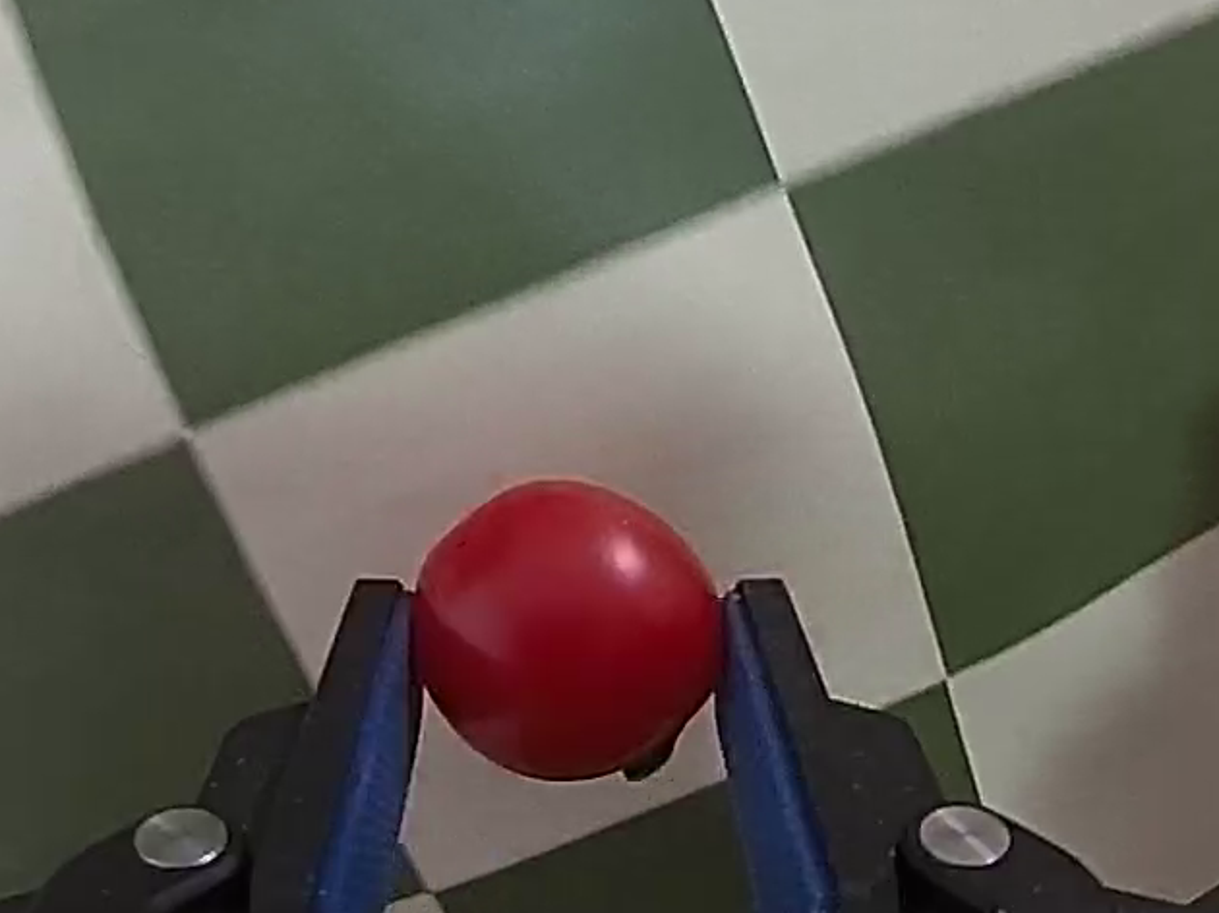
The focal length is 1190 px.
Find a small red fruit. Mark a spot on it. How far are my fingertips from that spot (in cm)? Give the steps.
Where the fingertips would meet: at (557, 611), depth ≈ 13.1 cm
Small red fruit: at (565, 623), depth ≈ 11.3 cm
Ahead = object depth − fingertip depth = 11.3 − 13.1 = -1.8 cm
Right of the fingertips ≈ 0.1 cm
Down from the fingertips ≈ -0.3 cm
Straight-line distance = √(ahead² + right² + down²) = √((-1.8)² + 0.1² + (-0.3)²) = 1.8 cm
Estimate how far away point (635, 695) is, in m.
0.110
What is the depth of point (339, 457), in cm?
14.8
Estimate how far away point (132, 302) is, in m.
0.143
